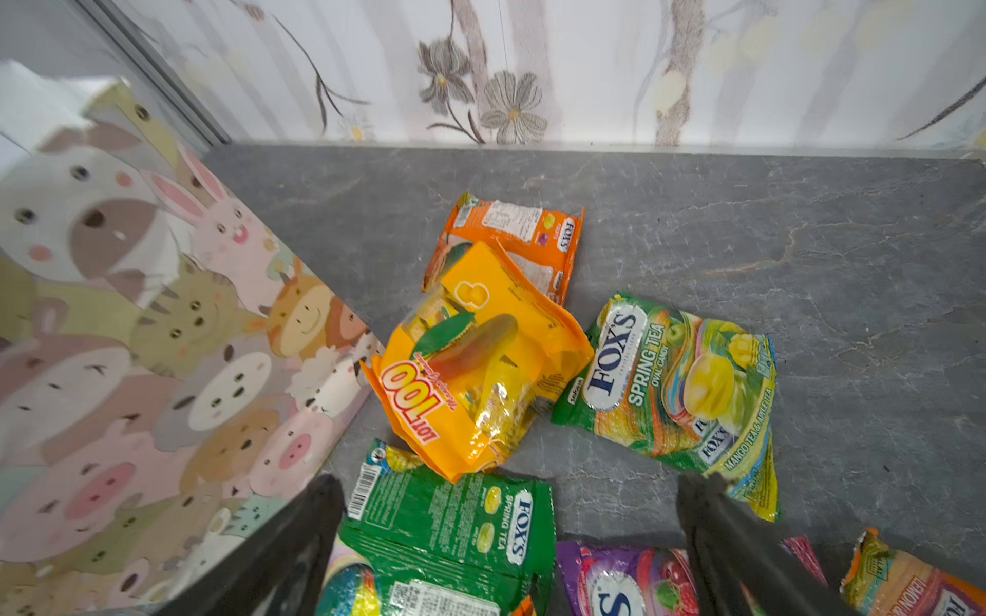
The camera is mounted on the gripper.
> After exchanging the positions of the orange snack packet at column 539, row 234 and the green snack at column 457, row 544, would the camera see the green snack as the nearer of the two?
no
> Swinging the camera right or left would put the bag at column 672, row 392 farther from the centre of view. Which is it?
left
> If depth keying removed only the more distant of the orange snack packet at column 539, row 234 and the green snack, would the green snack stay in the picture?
yes
